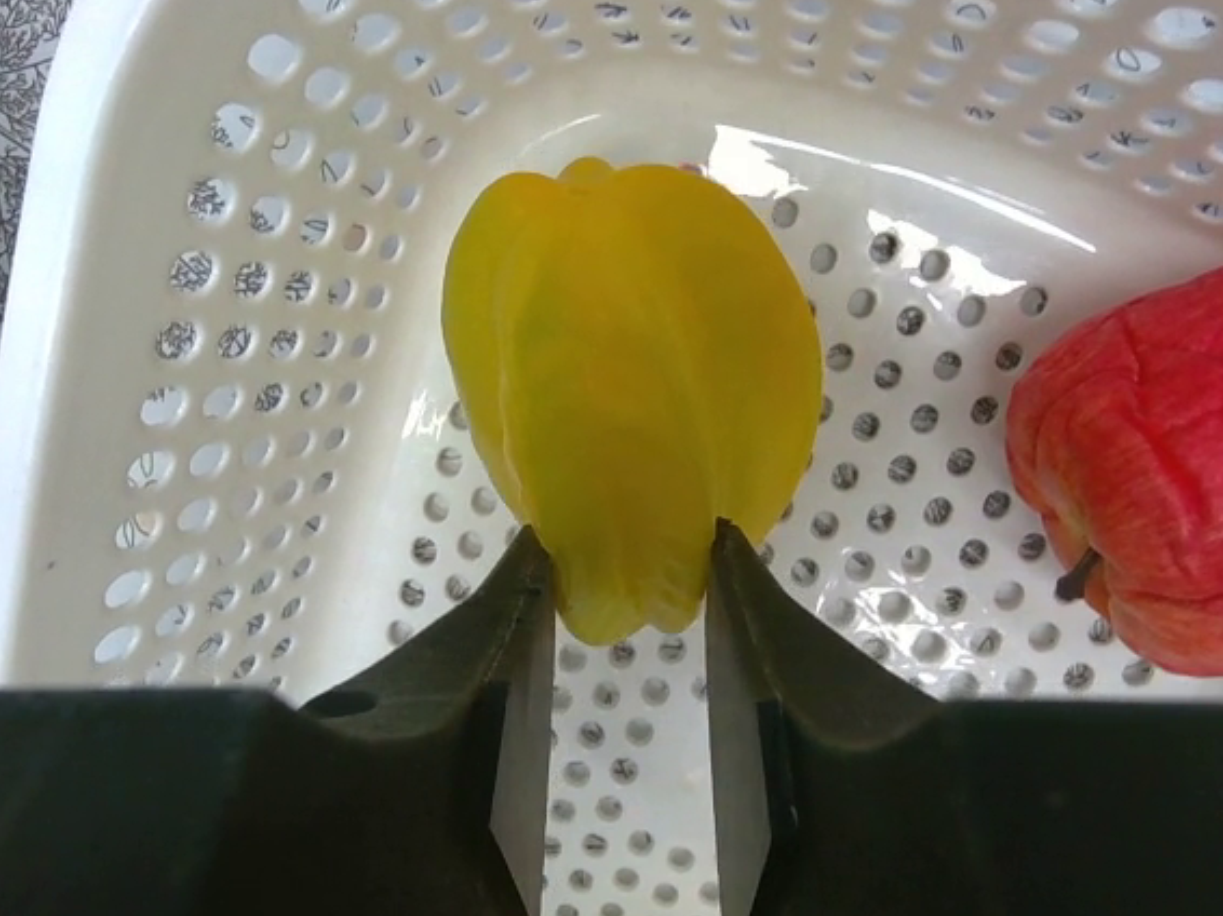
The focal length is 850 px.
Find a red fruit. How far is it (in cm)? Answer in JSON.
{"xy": [1174, 424], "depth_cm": 11.8}
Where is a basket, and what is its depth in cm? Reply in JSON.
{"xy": [1001, 122], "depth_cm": 14.9}
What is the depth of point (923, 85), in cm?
14.7
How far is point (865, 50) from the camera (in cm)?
14.1
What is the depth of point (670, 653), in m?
0.200
